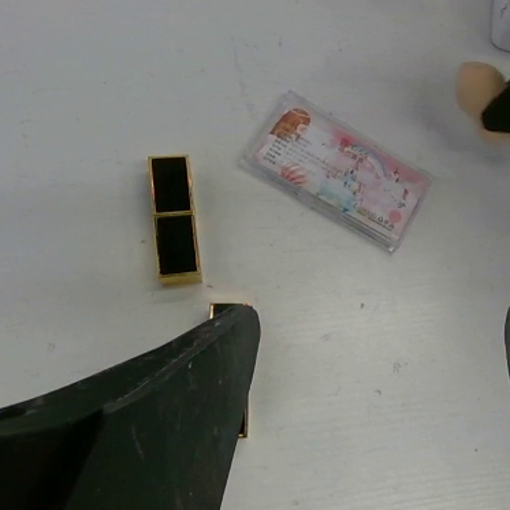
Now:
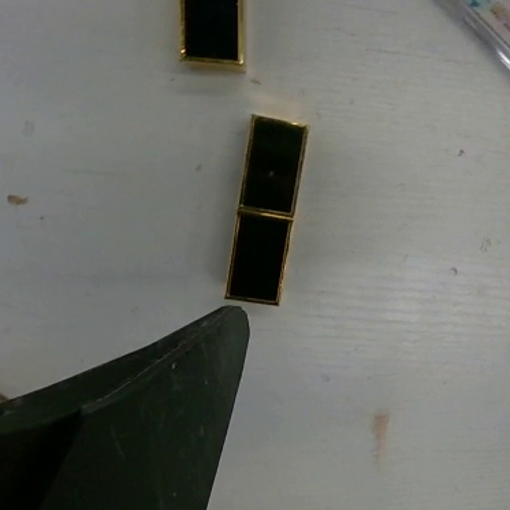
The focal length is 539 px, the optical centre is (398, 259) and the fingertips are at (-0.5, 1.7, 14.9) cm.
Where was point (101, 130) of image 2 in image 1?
[104, 339]
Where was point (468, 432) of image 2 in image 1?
out of view
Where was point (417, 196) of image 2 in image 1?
[338, 342]
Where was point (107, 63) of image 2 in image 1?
[106, 294]
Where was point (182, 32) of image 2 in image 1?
[158, 261]
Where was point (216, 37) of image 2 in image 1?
[181, 260]
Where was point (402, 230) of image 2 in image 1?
[332, 369]
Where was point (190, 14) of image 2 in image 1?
[163, 249]
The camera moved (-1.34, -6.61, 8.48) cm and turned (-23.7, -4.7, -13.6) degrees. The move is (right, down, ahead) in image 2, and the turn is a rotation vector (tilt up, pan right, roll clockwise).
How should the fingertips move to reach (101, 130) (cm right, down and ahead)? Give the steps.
Match in image 1: (104, 339)
Lens distortion: small
With the camera's turn undone = (104, 339) rotated by (23.7, 4.7, 13.6) degrees = (162, 47)
Disparity in y = 47 - 130 = -83 px
Pixels from centre = 47 - 259 = -212 px
Depth = (focal length · move down - pixels from centre · move ahead) / disparity = (539 · (-6.61) - (-212) · 8.48) / (-83) = (-3562.79 - (-1797.76)) / (-83) = -1765.03 / (-83) = 21.3 cm
Right of the camera = (x - centre x) · depth / focal length = (101 - 398) · 21.3 / 539 = -11.7 cm
Down from the camera = (y - centre y) · depth / focal length = (130 - 259) · 21.3 / 539 = -5.1 cm
Offset = (right, down, depth) - fingertips = (-11.7, -5.1, 21.3) - (-0.5, 1.7, 14.9) = (-11.2, -6.8, 6.4) cm
Would closing now pinch that exact spot? no
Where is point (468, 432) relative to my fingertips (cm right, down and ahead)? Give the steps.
Match in image 1: out of view, so can't triangulate
Depth by eye ≈ 27.9 cm
Right of the camera = (x - centre x) · depth / focal length = (468 - 398) · 27.9 / 539 = 3.6 cm
Down from the camera = (y - centre y) · depth / focal length = (432 - 259) · 27.9 / 539 = 9.0 cm
Offset = (right, down, depth) - fingertips = (3.6, 9.0, 27.9) - (-0.5, 1.7, 14.9) = (4.1, 7.3, 13.0) cm
Would closing now pinch that exact spot? no
